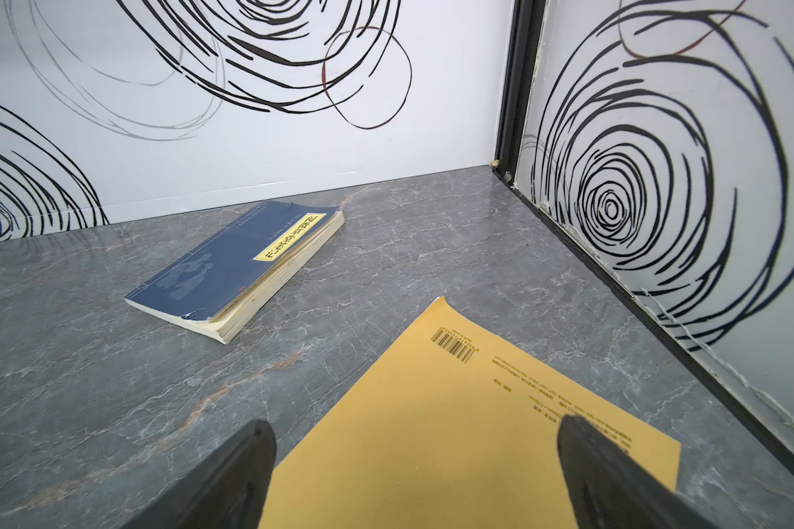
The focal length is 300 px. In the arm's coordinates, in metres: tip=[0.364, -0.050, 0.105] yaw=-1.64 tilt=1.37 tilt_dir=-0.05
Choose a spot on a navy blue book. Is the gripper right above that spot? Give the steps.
Navy blue book: at (213, 289)
Spot straight below the gripper: (428, 522)
Offset right in the image ≈ -0.194 m
Offset up in the image ≈ 0.156 m
Image right, in the arm's axes = (cos(yaw), sin(yaw)) = (cos(-1.64), sin(-1.64)) = (-0.069, -0.998)
Image up, in the arm's axes = (-sin(yaw), cos(yaw)) = (0.998, -0.069)
Move = offset right * image right + offset up * image up = -0.194 * (-0.069, -0.998) + 0.156 * (0.998, -0.069) = (0.169, 0.183) m
Target = tip + move = (0.364, -0.050) + (0.169, 0.183) = (0.533, 0.133) m
Distance to move = sqrt(0.169^2 + 0.183^2) = 0.249 m
Lined up (within 0.02 m)? 0.249 >= 0.02, so no
